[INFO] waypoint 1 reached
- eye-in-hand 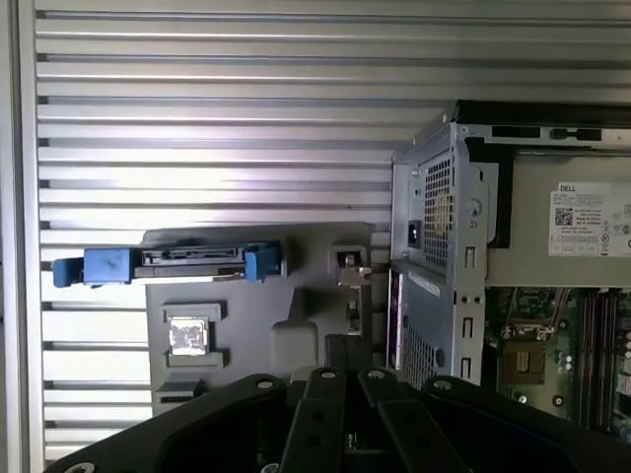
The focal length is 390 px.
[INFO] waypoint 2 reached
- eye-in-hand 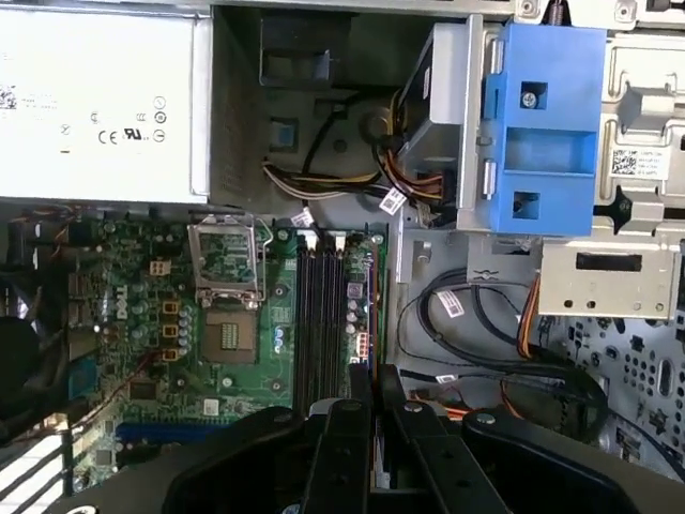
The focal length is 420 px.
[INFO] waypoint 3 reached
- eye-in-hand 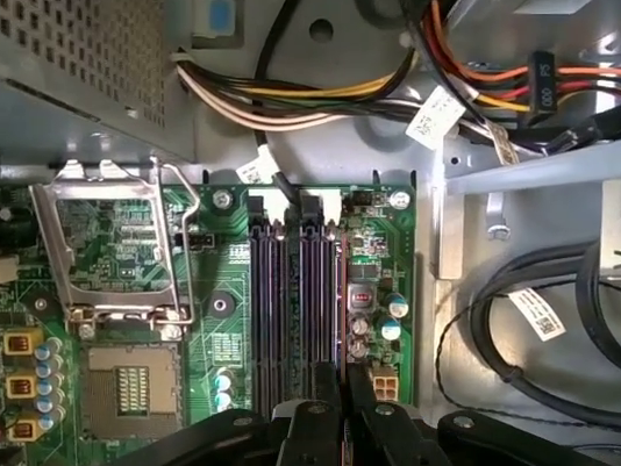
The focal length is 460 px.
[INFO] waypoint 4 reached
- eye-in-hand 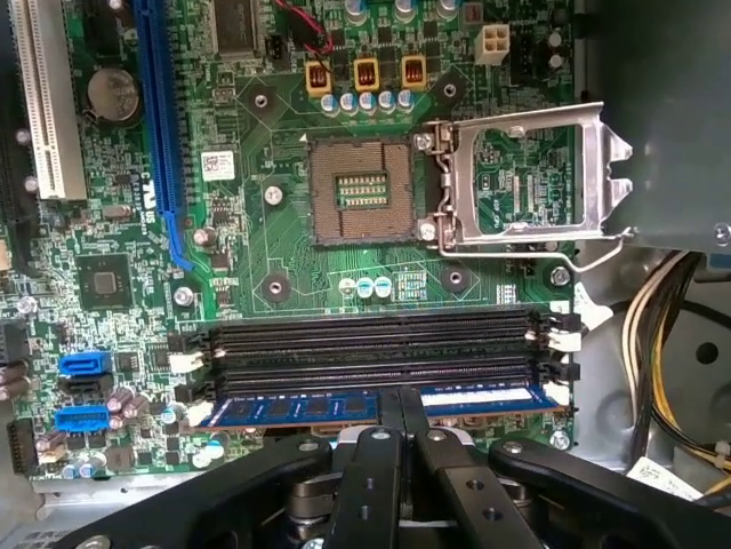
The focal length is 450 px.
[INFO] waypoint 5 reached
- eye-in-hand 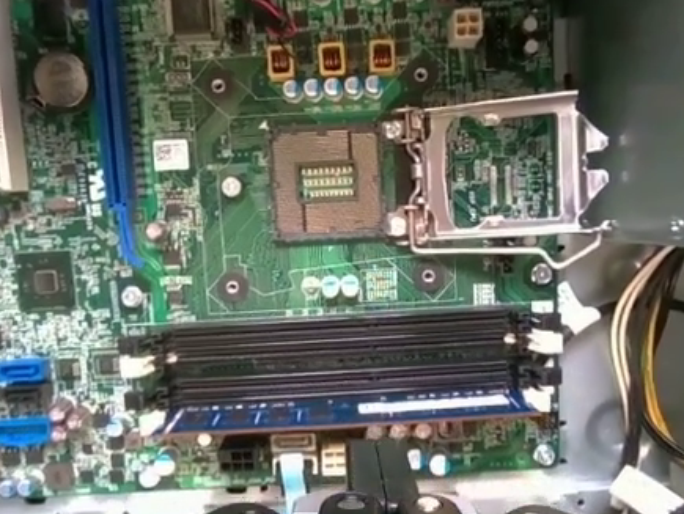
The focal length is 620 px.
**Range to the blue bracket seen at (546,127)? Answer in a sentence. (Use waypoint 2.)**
I'd say 6.5 in.

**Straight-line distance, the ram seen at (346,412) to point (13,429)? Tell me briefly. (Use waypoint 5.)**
~5.2 in

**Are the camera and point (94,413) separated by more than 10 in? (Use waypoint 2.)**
Yes.

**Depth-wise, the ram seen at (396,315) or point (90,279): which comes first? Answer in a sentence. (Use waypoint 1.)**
That's point (90,279).

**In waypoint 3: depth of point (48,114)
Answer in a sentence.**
It's roughly 3.7 in from the lens.

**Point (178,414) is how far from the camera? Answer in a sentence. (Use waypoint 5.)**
That's 9.0 in.

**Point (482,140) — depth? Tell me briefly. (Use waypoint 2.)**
Approximately 6.8 in.

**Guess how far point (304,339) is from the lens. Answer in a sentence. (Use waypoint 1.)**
That's 9.3 in.

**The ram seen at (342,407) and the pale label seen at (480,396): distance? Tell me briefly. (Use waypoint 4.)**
Just about 2.1 in.

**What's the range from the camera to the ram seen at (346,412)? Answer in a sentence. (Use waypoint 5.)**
I'd say 8.7 in.

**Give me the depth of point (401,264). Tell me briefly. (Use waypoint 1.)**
About 13.2 in.

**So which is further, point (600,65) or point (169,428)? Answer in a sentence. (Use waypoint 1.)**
Point (600,65) is farther.

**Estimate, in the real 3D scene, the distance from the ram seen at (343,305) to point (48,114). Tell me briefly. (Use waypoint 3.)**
Roughly 4.8 in in a straight line.

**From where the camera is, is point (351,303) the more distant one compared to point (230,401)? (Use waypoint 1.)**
Yes.

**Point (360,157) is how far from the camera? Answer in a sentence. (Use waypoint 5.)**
Its depth is about 9.2 in.

